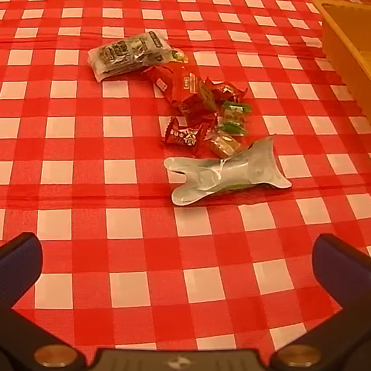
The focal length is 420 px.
[request] For this photo, is the dark packet at pixel (127,54) or the silver pouch at pixel (226,172) closer to the camera?
[reply] silver pouch
[request] How big is the dark packet at pixel (127,54) along its longest side, in mm? No need to be exact. Just the number.
[reply] 88
